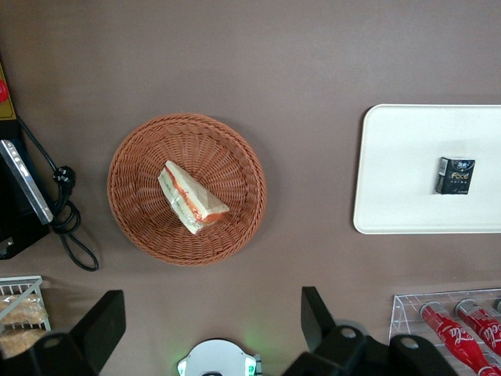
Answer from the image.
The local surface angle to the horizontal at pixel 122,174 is 59 degrees.
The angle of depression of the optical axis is 74 degrees.
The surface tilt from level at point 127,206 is 57 degrees.
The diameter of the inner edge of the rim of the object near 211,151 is 27.2 cm.
